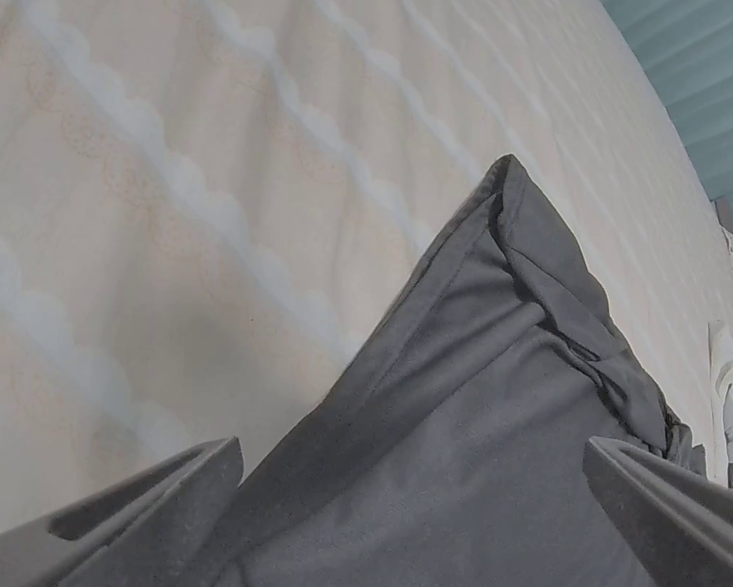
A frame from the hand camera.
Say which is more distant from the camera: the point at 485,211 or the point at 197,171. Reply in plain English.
The point at 485,211 is further.

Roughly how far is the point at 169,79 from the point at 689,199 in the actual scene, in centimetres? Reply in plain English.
About 109.6 centimetres apart.

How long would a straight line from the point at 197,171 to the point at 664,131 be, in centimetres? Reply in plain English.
It comes to 111.8 centimetres.

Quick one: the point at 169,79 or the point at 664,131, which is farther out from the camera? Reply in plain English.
The more distant is the point at 664,131.

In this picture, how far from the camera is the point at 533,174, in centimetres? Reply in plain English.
28.0 centimetres.

